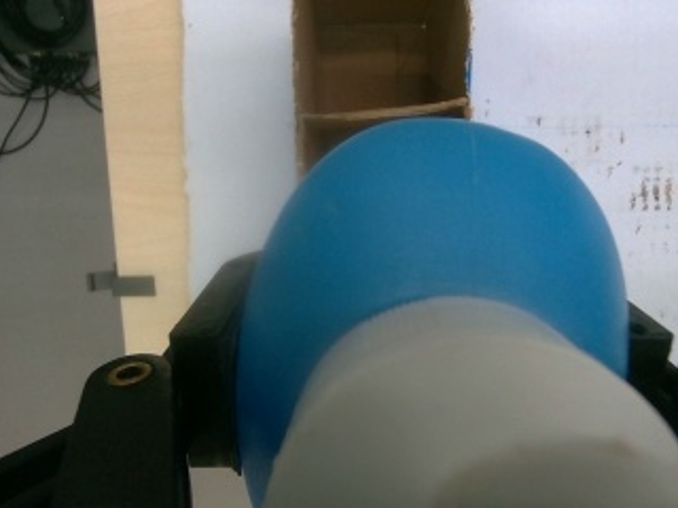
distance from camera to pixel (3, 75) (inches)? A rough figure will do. 44 inches.
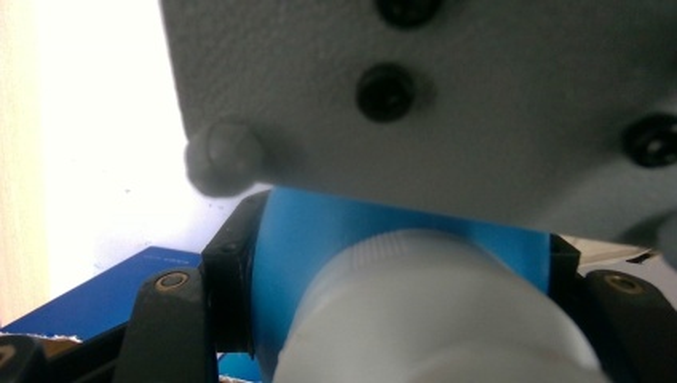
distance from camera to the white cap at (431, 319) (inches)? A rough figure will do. 2 inches.
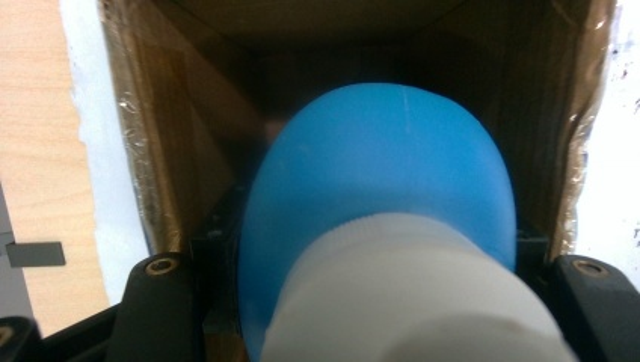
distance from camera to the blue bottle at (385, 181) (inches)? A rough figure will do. 3 inches.
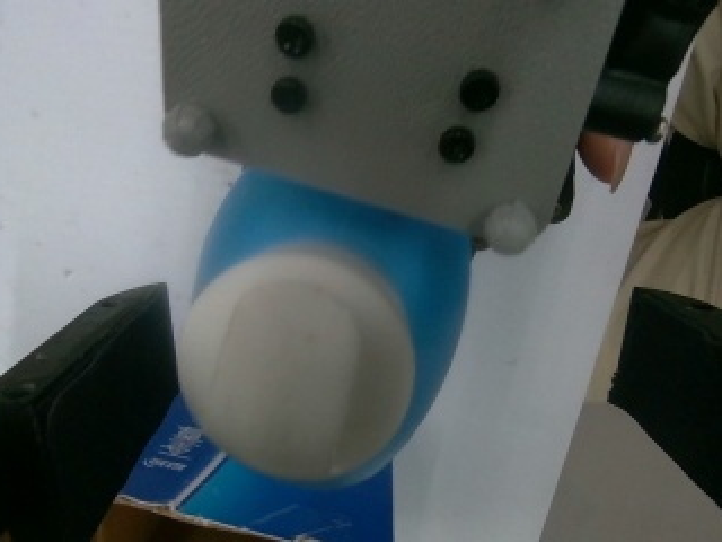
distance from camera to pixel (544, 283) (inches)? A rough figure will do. 15 inches.
